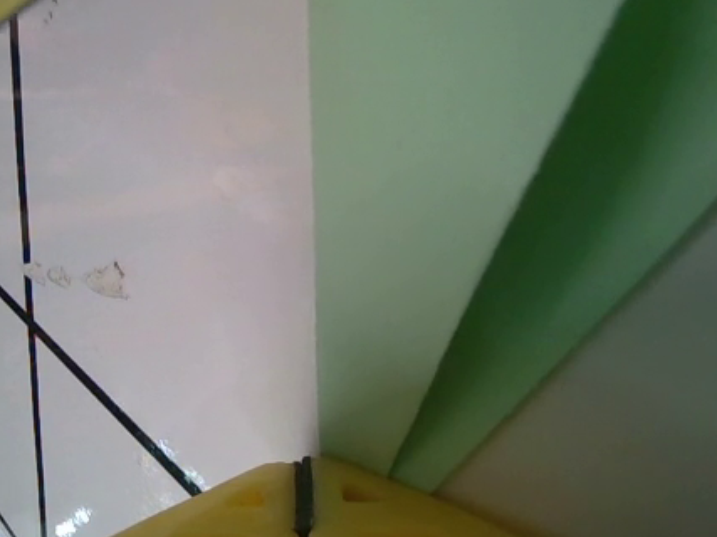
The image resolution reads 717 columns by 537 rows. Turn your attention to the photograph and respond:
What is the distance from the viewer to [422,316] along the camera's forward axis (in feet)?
0.239

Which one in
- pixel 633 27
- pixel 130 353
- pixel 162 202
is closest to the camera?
pixel 633 27

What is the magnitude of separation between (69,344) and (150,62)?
7.4cm

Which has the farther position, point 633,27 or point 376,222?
point 376,222

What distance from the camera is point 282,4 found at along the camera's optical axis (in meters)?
0.077

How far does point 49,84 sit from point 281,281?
0.065 metres

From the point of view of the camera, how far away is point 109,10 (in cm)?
9.9

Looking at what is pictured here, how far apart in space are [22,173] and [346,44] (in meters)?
0.097

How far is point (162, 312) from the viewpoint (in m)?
0.112

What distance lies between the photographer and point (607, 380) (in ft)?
0.207

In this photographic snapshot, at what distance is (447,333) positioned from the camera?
0.235 feet

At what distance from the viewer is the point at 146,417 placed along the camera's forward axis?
0.126 metres

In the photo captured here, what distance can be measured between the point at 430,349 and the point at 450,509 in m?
0.018

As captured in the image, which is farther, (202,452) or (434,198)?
(202,452)

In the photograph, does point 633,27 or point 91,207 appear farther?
point 91,207

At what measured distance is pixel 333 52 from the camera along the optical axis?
71mm

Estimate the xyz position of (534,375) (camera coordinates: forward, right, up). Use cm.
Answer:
(6.7, 1.7, -1.0)

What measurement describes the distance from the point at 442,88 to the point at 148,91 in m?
0.054

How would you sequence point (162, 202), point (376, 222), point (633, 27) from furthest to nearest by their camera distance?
point (162, 202), point (376, 222), point (633, 27)

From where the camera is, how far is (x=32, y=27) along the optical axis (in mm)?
116

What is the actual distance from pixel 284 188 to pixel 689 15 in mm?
49

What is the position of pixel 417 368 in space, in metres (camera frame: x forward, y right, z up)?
(0.076, 0.006, -0.011)

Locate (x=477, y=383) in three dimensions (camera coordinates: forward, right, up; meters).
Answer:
(0.072, 0.012, -0.012)
